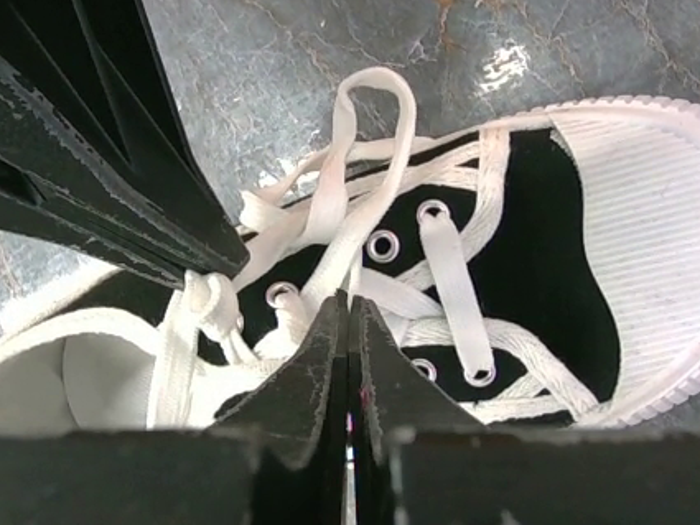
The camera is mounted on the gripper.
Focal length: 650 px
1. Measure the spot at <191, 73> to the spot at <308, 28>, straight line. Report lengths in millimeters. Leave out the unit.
55
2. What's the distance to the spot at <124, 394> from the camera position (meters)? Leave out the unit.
0.235
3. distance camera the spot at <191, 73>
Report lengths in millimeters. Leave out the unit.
258
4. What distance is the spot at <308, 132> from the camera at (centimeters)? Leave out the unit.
23.9
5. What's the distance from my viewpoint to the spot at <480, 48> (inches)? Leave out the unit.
8.3
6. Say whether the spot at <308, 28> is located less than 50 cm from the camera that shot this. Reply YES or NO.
YES.
